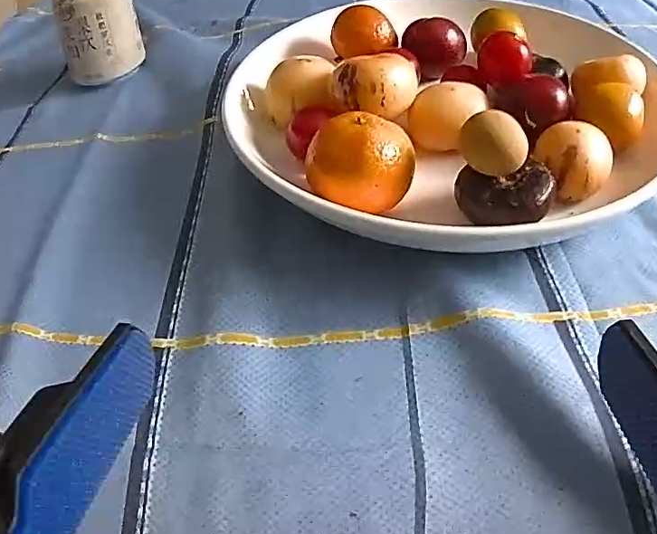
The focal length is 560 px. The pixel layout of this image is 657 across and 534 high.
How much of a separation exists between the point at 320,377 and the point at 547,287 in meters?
0.100

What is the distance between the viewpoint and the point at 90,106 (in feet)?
1.227

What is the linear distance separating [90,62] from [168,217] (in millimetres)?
189

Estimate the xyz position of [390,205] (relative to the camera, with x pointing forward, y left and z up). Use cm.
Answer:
(23.5, -2.6, 2.6)

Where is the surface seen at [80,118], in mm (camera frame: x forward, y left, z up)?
(364, 181, 100)

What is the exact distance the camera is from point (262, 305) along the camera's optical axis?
231 millimetres

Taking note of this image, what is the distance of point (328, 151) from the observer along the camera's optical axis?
22.7 cm

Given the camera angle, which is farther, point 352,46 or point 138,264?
point 352,46

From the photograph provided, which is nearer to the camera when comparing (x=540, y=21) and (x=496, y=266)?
(x=496, y=266)

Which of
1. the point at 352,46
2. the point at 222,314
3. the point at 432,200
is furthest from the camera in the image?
the point at 352,46

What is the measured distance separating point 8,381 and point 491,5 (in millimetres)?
386

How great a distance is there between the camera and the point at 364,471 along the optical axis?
17.7 cm

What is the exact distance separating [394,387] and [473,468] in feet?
0.138

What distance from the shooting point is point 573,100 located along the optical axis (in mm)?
255

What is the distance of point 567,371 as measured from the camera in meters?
0.192

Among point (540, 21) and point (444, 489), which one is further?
point (540, 21)

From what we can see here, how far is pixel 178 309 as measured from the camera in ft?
0.771

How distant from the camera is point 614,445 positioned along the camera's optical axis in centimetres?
16.7

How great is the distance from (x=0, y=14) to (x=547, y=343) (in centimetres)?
155.8

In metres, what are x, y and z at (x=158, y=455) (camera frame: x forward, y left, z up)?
(0.187, 0.061, -0.069)

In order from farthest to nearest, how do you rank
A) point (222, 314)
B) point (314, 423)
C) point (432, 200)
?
point (432, 200)
point (222, 314)
point (314, 423)

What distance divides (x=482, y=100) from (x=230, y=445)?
20.1cm

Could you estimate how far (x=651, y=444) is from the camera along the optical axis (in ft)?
0.287
